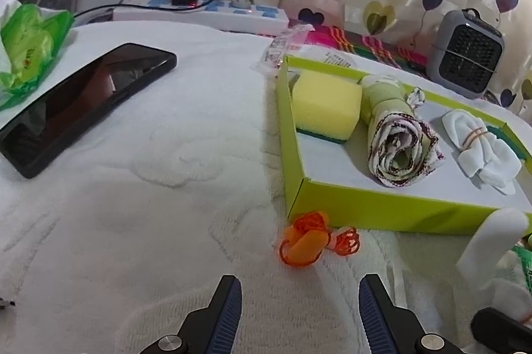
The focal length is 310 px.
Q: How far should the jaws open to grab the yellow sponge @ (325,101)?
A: 4.8 centimeters.
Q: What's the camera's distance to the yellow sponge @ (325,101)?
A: 20.9 centimeters.
